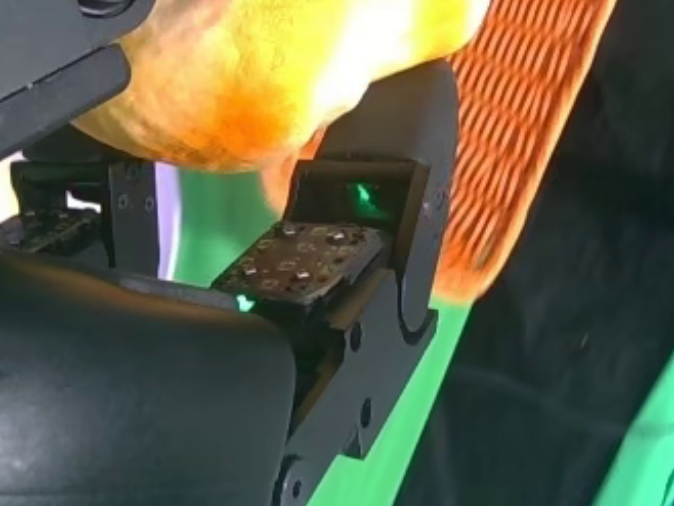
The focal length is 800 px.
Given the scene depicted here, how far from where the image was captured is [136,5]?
0.104 metres

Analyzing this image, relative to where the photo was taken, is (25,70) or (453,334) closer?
(25,70)

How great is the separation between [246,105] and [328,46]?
18mm

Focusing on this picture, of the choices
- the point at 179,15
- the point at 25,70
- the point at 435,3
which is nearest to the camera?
the point at 25,70

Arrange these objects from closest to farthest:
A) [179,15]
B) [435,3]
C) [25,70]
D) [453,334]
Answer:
[25,70] → [179,15] → [435,3] → [453,334]

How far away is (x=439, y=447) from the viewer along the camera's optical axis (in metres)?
0.849

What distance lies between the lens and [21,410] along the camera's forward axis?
72mm

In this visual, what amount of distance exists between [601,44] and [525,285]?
0.928 feet

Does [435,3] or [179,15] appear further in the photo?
[435,3]

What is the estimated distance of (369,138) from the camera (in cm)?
16.4

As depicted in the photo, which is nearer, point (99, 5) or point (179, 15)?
point (99, 5)

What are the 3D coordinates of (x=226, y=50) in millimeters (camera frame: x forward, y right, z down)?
(130, -19, -34)

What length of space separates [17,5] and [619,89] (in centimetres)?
85.4

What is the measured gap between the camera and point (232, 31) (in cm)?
13.0

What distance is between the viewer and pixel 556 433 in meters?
0.804

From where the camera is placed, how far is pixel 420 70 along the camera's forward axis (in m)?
0.169

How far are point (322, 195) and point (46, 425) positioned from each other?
97 mm

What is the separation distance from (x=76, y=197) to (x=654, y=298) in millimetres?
743

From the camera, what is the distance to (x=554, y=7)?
0.418 metres

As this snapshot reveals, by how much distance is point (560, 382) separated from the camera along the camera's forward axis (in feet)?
2.672

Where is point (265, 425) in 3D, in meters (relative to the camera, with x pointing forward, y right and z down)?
(0.098, -0.009, 0.020)

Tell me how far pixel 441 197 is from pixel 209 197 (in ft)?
0.679

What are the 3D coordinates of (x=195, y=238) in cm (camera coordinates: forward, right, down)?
(35.5, -6.3, -0.7)
